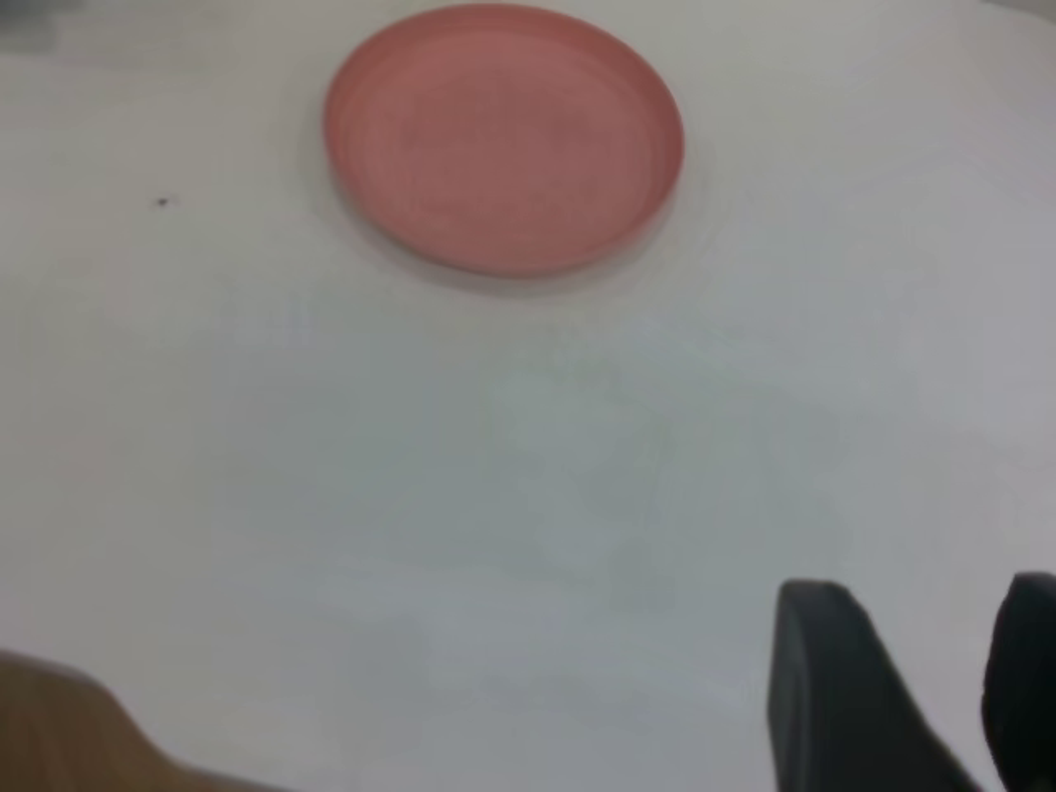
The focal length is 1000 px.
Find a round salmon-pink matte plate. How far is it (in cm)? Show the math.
Position in the image: (507, 139)
Edge pixels: (327, 141), (683, 141)
Size in pixels = 683 - 327 = 356 px
True size ≈ 20.4 cm
Depth = focal length * true size / size in pixels = 1000 * 20.4 / 356 = 57.3 cm
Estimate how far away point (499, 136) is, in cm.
58.5
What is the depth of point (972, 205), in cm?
59.4
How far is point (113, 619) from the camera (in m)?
0.427
